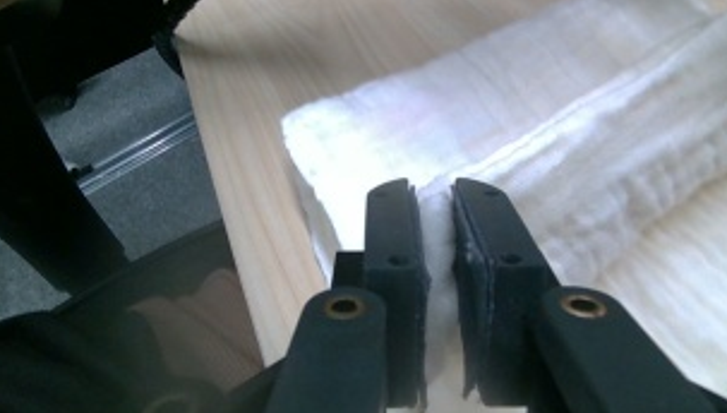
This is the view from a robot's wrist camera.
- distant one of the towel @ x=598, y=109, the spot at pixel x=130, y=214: The spot at pixel x=130, y=214
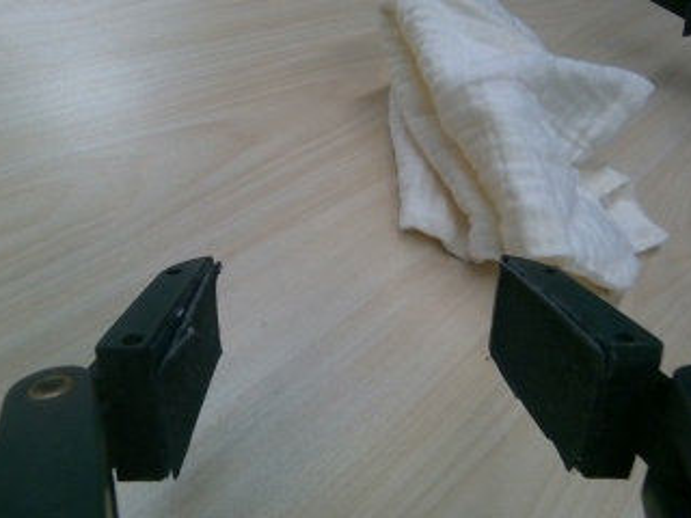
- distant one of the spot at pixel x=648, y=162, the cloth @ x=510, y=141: The spot at pixel x=648, y=162
